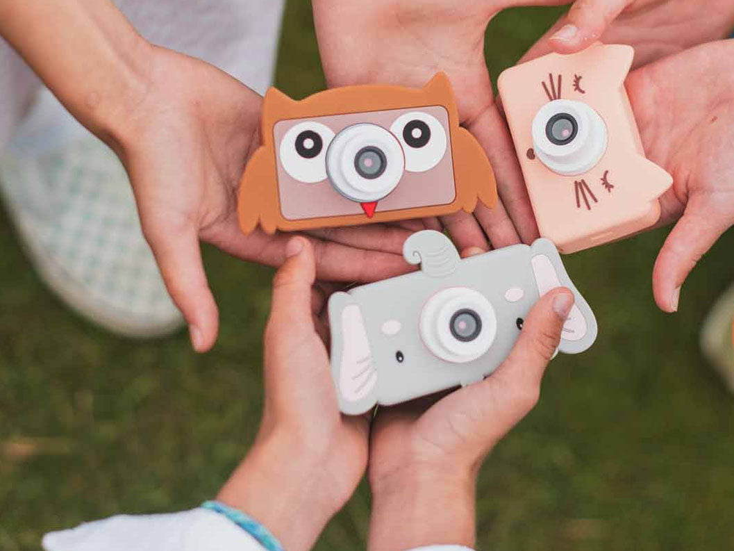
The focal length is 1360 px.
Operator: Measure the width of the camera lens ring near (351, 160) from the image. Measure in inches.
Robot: Roughly 1.3 in.
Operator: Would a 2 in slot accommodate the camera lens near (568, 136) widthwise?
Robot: Yep.
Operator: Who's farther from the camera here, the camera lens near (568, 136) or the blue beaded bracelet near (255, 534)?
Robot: The camera lens.
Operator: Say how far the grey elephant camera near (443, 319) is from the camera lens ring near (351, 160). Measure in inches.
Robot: Roughly 3.0 in.
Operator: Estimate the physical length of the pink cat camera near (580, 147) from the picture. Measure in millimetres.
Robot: Roughly 84 mm.
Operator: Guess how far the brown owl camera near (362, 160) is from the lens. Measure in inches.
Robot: Roughly 22.0 in.
